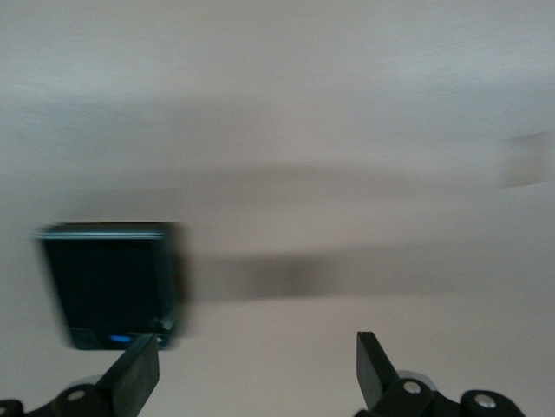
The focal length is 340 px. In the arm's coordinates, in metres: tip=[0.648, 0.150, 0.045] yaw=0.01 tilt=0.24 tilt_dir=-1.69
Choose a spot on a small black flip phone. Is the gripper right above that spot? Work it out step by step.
Small black flip phone: pixel (112, 281)
Going straight down, the gripper lands at: (266, 283)
Gap right in the image ≈ -0.093 m
Gap up in the image ≈ 0.009 m
Image right, in the arm's axes = (cos(yaw), sin(yaw)) = (cos(0.01), sin(0.01)) = (1.000, 0.010)
Image up, in the arm's axes = (-sin(yaw), cos(yaw)) = (-0.010, 1.000)
Move = gap right · image right + gap up · image up = -0.093 · (1.000, 0.010) + 0.009 · (-0.010, 1.000) = (-0.093, 0.008) m
Target = tip + move = (0.648, 0.150) + (-0.093, 0.008) = (0.555, 0.158) m
Length of the move = √((-0.093)² + 0.008²) = 0.093 m
Lined up (within 0.02 m)? 0.093 ≥ 0.02, so no
